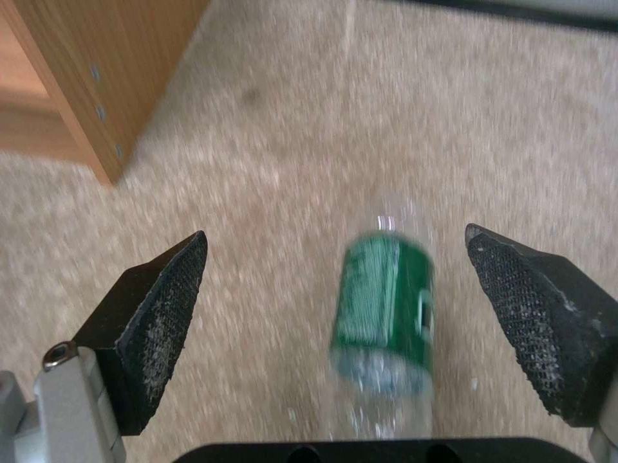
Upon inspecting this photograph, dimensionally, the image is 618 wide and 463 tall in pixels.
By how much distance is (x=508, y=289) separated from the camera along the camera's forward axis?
0.322 feet

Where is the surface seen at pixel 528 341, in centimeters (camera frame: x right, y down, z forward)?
(6.3, 2.4, 9.0)

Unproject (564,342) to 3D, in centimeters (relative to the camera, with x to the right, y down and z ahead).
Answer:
(6.4, 2.1, 7.8)

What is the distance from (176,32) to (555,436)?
420 millimetres

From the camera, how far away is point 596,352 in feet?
0.233

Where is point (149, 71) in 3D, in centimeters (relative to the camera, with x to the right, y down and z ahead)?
(-15.7, -11.7, 30.4)

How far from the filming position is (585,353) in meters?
0.073

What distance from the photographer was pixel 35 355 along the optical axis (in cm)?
21.0

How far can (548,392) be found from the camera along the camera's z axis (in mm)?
82

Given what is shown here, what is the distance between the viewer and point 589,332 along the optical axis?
0.072 metres

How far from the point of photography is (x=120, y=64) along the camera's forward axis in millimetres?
268

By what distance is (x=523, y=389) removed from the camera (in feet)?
0.688

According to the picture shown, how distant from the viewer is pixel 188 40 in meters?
0.358
